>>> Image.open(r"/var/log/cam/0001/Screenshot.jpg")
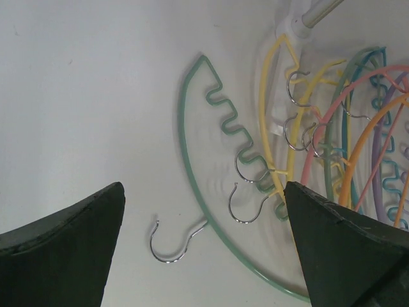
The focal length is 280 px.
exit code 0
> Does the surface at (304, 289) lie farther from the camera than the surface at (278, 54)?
no
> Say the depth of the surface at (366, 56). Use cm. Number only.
49.2
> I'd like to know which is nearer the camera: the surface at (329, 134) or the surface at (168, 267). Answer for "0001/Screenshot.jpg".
surface at (168, 267)
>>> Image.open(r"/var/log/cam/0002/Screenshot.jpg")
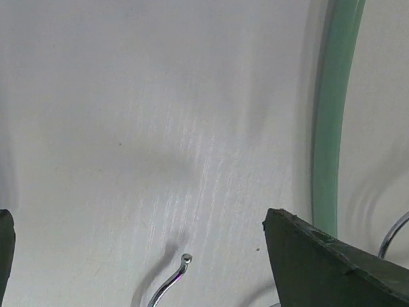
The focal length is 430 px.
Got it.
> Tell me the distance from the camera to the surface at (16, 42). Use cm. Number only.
13.6
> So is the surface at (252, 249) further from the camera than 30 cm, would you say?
no
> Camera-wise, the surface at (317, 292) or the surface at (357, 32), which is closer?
surface at (317, 292)
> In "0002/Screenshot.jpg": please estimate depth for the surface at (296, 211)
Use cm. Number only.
19.0
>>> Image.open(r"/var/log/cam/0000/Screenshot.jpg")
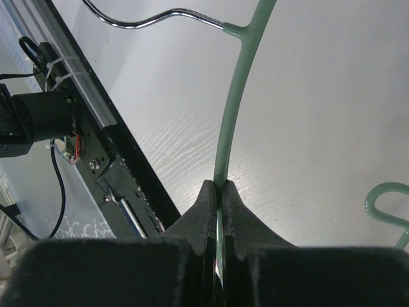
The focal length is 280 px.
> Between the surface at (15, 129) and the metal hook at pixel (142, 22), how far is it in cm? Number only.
18.7
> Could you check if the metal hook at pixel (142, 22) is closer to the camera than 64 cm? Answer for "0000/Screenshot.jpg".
yes
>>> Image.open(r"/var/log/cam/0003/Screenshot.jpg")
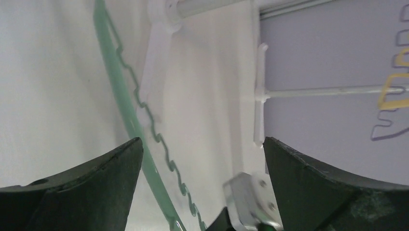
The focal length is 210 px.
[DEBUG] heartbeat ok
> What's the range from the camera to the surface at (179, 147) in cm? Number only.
38.1
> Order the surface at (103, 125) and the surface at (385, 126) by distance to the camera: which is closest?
surface at (103, 125)
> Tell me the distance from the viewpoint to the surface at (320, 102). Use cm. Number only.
74.4
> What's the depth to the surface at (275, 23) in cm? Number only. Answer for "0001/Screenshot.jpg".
45.6
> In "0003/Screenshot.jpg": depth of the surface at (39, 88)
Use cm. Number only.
20.0
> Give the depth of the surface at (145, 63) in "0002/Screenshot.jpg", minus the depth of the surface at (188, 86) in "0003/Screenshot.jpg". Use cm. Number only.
-24.8
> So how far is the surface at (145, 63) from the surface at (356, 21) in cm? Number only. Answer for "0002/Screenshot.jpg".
8.4
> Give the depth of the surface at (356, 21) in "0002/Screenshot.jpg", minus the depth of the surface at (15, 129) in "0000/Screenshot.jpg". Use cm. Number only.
-14.5
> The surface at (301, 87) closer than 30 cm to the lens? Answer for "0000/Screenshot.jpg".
yes
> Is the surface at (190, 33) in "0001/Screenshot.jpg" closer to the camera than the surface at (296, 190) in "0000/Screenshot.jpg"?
no
